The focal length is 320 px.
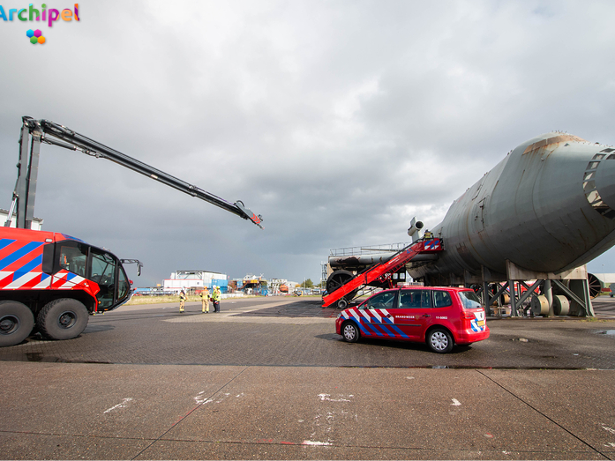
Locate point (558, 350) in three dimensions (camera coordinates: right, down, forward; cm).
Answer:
(572, 275, 724)

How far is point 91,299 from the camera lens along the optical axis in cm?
1000

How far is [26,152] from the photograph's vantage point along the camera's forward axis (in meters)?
12.5

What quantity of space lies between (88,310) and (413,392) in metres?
10.1

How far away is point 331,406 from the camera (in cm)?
395

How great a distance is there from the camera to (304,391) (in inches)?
178

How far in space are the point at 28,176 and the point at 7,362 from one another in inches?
338

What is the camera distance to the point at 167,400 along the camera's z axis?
167 inches

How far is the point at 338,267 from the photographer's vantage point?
25.5 meters

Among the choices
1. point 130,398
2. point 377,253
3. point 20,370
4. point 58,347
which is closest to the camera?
point 130,398

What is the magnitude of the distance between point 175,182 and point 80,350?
40.0 ft

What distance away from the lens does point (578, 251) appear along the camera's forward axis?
39.4 feet

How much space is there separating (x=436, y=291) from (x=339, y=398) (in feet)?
13.4

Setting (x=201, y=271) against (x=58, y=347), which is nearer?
(x=58, y=347)

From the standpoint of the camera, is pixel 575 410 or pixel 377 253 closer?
pixel 575 410

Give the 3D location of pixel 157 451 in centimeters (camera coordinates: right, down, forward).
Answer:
(-136, 201, 291)

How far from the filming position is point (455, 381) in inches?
197

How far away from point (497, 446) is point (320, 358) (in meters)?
4.05

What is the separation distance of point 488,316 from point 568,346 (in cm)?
927

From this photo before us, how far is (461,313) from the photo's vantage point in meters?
6.77

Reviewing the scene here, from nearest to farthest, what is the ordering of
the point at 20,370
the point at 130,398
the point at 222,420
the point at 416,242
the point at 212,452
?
the point at 212,452
the point at 222,420
the point at 130,398
the point at 20,370
the point at 416,242

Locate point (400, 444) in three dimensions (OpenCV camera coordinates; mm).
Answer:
(879, 2032, 3003)
